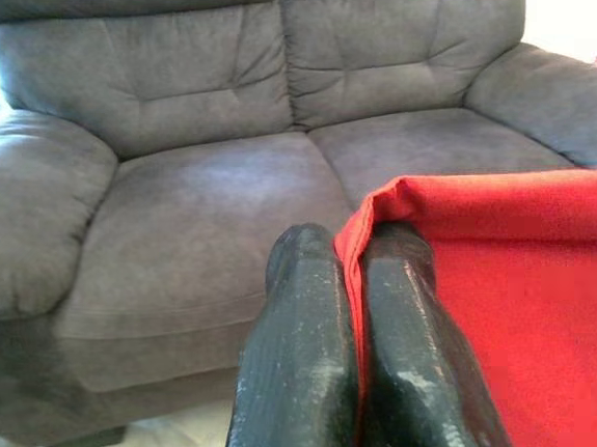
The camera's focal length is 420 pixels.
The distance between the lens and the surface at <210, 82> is 1.000 m.
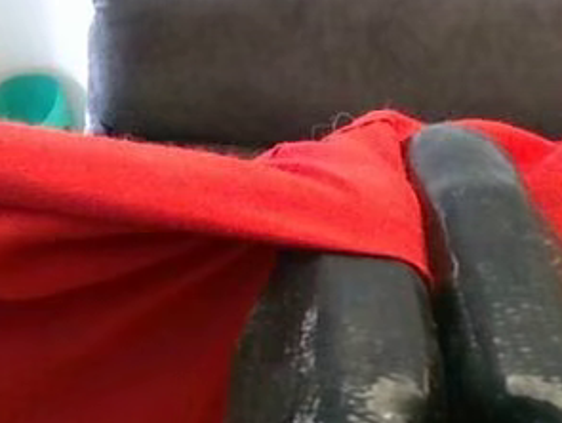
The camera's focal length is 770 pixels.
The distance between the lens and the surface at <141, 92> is 0.915 m.
